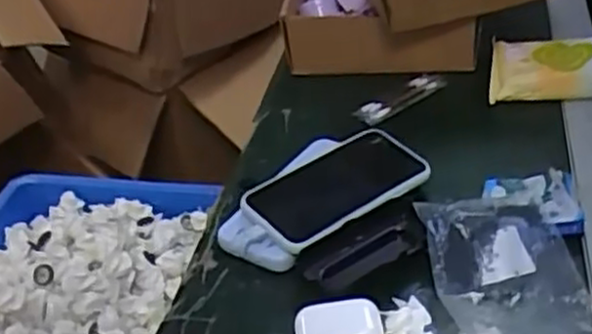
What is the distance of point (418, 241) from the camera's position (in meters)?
0.59

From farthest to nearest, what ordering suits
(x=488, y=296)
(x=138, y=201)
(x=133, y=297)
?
1. (x=138, y=201)
2. (x=133, y=297)
3. (x=488, y=296)

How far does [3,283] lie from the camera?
821mm

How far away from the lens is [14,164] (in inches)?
53.01

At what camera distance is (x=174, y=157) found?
154.9 centimetres

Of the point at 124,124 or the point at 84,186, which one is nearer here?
the point at 84,186

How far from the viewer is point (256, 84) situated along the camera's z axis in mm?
1454

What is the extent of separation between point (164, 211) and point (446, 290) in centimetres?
53.5

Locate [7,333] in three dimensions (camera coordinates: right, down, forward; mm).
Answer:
(-291, 168, 781)

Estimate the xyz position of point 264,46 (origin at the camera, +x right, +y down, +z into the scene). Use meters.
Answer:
(-0.059, -0.233, 1.444)

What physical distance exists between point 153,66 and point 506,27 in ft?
2.80

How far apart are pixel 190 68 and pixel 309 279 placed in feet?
3.27

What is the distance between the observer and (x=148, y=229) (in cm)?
93.7

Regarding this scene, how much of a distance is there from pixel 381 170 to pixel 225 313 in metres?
0.18

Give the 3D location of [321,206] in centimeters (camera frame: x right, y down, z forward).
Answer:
(2.0, 3.1, 59.0)

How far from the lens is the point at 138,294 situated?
83.7 centimetres

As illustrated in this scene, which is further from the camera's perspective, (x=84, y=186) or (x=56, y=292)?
(x=84, y=186)

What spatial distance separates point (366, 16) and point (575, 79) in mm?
225

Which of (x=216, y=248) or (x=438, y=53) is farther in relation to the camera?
(x=438, y=53)

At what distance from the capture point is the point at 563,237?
566 millimetres

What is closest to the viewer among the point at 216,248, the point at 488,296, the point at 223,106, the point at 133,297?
the point at 488,296

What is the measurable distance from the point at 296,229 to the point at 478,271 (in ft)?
0.46

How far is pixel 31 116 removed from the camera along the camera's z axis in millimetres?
1304
